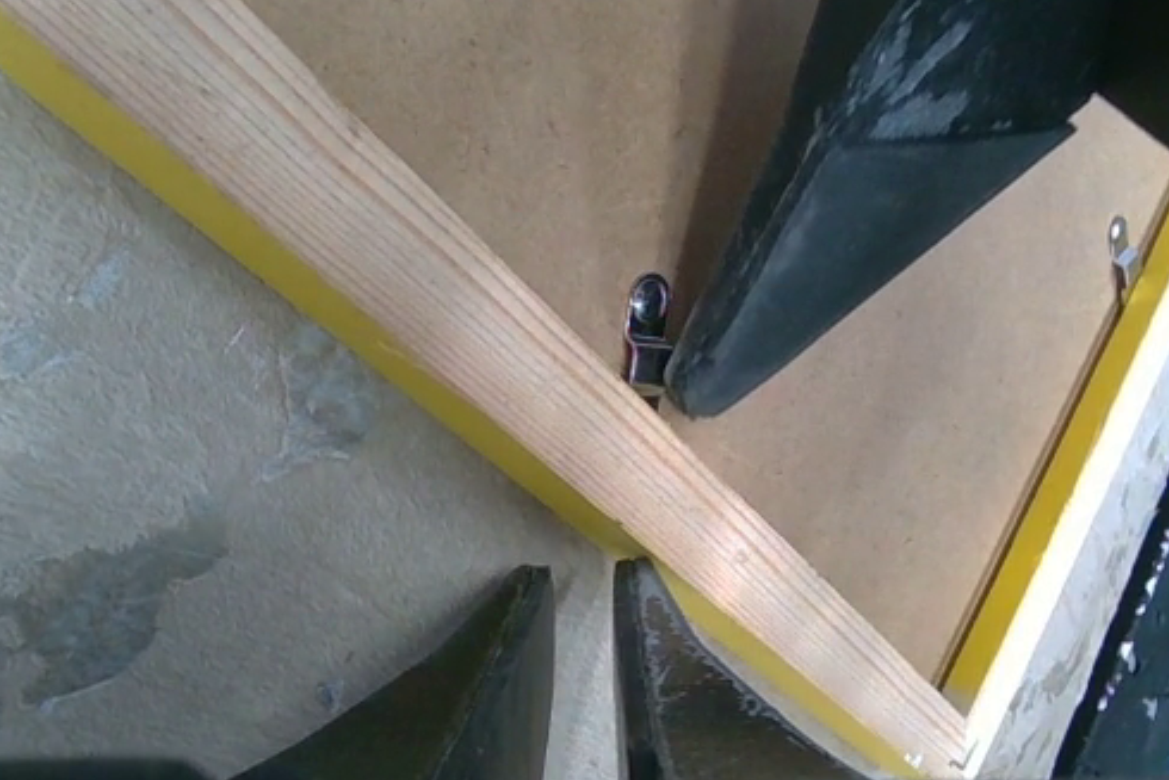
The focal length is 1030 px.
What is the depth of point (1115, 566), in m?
0.293
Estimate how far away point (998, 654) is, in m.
0.213
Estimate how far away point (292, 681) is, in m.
0.129
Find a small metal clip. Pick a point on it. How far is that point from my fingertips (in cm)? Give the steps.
Where the fingertips would meet: pixel (584, 587), depth ≈ 14.8 cm
Small metal clip: pixel (647, 318), depth ≈ 14.5 cm
Forward = object depth - fingertip depth = 14.5 - 14.8 = -0.3 cm
Right of the fingertips ≈ 0.9 cm
Down from the fingertips ≈ -3.8 cm
Total distance = √(forward² + right² + down²) = √((-0.3)² + 0.9² + (-3.8)²) = 3.9 cm
